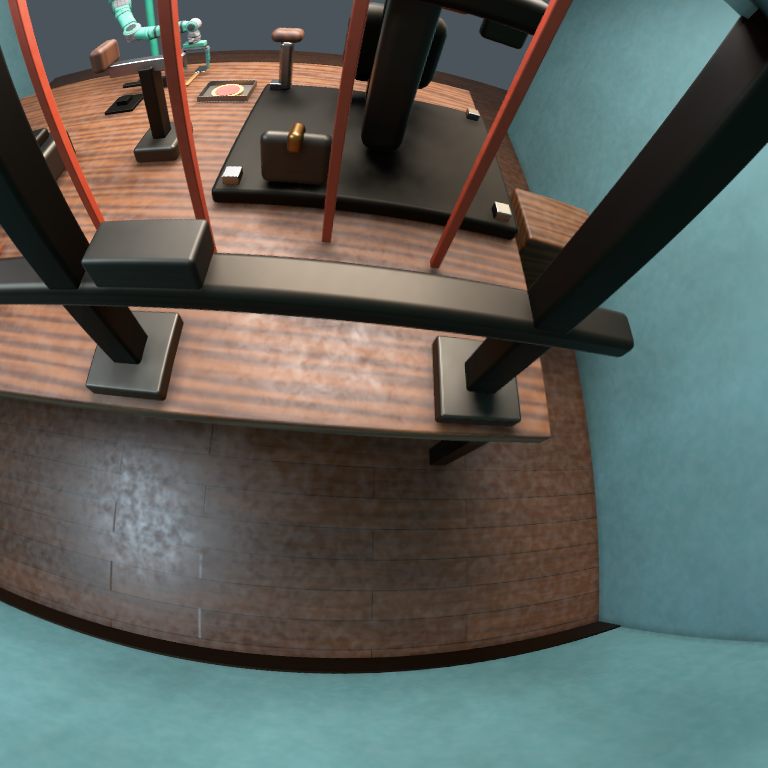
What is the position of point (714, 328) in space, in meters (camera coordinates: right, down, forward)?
(1.373, -0.231, 1.186)

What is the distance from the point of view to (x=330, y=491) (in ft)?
5.422

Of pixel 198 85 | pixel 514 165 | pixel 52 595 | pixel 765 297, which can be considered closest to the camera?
pixel 765 297

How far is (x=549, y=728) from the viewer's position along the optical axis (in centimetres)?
67.4

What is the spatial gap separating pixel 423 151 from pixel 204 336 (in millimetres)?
1097

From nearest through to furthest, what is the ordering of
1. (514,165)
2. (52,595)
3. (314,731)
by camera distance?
(314,731) < (52,595) < (514,165)

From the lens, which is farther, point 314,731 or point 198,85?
point 198,85

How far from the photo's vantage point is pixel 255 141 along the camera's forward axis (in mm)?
1217

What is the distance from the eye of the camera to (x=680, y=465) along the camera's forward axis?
132.6cm

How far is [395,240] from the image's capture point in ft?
4.013

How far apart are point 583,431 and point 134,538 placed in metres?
2.386

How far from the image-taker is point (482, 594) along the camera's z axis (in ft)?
5.218

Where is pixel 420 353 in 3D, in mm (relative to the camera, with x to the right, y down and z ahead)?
(102, -85, 1080)

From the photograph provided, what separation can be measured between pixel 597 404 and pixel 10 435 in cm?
326.4

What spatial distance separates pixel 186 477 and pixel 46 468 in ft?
2.666

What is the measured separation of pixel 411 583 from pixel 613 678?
3.129 feet

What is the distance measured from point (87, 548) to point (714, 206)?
125.68 inches

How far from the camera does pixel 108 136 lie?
1.225 m

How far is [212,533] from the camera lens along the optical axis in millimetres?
1479

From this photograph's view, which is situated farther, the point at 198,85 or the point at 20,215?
the point at 198,85

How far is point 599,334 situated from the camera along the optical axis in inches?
28.41

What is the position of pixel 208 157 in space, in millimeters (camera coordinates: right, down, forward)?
(-694, -895, 1242)

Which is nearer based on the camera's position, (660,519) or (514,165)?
(660,519)
